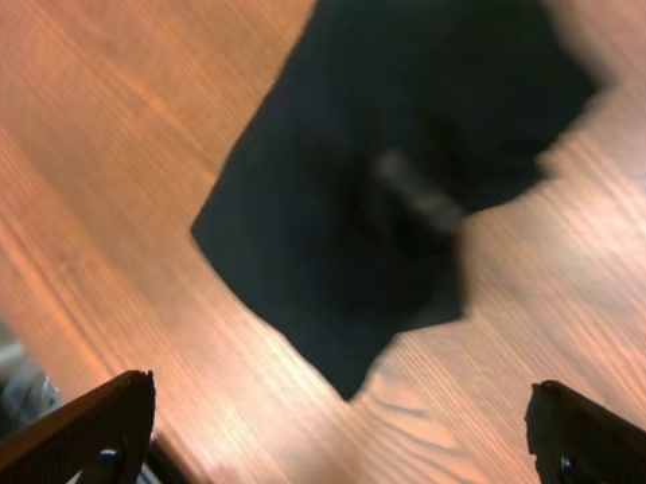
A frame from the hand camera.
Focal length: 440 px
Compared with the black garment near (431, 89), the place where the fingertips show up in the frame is lower.
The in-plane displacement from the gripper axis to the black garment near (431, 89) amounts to 4.1 centimeters right and 4.7 centimeters up.
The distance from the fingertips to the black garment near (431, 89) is 15.8 centimeters.
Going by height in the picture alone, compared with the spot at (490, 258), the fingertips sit lower.
